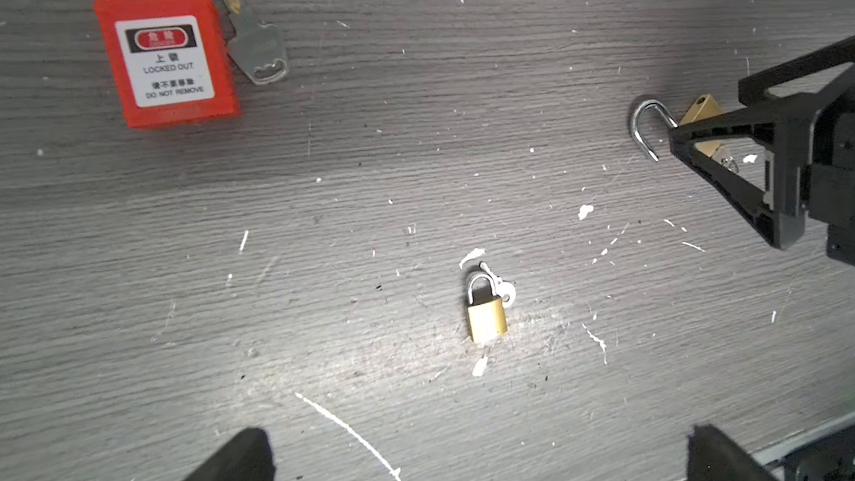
With y growing downward, would a filter keeping objects whose y is smaller than the y of the smaller brass padlock at 486,316 keep the red padlock at 165,29?
Answer:
yes
Turn the image a quarter turn counterclockwise. Which of the small silver key at 255,47 or the smaller brass padlock at 486,316 would then be further right?
Answer:
the smaller brass padlock
If you faced the camera, which of your ears, right or left, would be farther from the small silver key at 255,47?
Answer:
left
If the robot's leftward approach in the camera view was meant to end in line with the red padlock at 165,29, which error did it make, stopped short or overshot?
Answer:
stopped short
From the middle of the image, which direction, left or right, should a sideways sweep go so that it meets the red padlock at 165,29 on its way to the border?
Answer:
left
Panning a tight window horizontally from the smaller brass padlock at 486,316 toward the small silver key at 255,47: is that a pan to the left or right?
Answer:
left
